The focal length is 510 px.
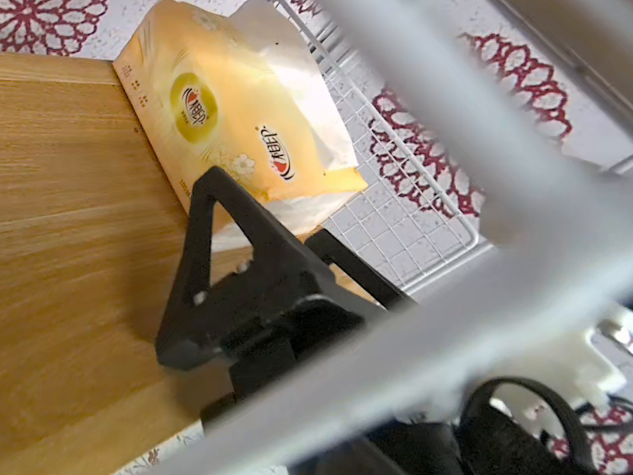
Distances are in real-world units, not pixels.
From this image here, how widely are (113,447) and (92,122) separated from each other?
154 millimetres

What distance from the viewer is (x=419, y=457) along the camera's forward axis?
196 millimetres

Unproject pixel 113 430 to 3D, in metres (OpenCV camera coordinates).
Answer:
(-0.070, 0.065, 0.176)

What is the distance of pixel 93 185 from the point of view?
0.745 ft

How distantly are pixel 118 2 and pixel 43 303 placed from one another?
1.224 feet

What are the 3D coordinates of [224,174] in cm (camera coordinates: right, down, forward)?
(-4.2, -2.7, 23.8)

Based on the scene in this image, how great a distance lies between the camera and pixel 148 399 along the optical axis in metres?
0.193

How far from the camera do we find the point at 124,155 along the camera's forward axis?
10.03 inches

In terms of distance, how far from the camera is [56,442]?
0.513 feet

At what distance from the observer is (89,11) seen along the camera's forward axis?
0.433 metres

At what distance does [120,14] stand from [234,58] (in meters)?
0.260

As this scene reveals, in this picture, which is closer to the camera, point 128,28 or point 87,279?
point 87,279

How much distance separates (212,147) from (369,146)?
568 millimetres

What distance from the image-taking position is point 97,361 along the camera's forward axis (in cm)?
18.3

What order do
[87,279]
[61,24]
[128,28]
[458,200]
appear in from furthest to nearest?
[458,200]
[128,28]
[61,24]
[87,279]

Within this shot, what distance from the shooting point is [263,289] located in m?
0.199

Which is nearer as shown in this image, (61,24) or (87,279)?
(87,279)

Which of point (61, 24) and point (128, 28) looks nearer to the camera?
point (61, 24)

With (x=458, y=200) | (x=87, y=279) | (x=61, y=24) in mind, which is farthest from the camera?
(x=458, y=200)

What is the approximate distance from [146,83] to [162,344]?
14.4cm

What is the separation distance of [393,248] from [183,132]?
570 millimetres

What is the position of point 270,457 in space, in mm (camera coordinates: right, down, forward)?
(-8, 32, 88)

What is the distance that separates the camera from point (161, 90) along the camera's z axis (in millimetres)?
270
